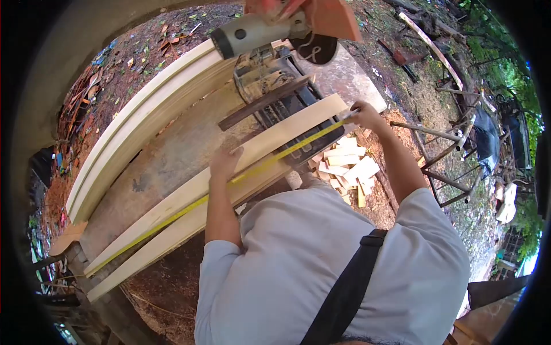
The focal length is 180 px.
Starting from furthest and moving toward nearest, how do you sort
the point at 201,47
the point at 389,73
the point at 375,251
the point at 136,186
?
the point at 389,73, the point at 136,186, the point at 201,47, the point at 375,251

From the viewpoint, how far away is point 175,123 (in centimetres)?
66.0

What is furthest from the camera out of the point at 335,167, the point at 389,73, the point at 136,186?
the point at 389,73

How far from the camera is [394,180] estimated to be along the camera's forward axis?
40.0 centimetres

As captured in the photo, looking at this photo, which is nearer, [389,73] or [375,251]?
[375,251]

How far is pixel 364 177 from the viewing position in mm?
1362

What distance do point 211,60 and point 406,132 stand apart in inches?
76.86

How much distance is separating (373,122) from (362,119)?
37mm

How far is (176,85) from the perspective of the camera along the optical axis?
0.54 meters

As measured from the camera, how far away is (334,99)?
23.78 inches

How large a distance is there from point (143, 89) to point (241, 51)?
513 millimetres

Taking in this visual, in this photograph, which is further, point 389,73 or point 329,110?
point 389,73

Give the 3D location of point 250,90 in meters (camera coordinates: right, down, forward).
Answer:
(-0.110, -0.307, 0.596)

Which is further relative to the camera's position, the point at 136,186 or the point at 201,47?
the point at 136,186

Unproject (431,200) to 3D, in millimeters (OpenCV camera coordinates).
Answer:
(303, 52, 251)

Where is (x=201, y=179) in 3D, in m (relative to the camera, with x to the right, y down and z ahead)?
(-0.269, 0.020, 0.567)

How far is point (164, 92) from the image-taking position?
1.728ft

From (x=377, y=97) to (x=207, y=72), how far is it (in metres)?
0.75

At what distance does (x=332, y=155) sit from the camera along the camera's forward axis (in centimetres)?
129.7

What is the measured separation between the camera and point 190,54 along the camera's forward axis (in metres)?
0.52

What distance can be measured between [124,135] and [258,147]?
0.56 meters

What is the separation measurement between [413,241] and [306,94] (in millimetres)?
604

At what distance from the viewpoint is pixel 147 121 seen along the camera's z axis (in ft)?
1.78
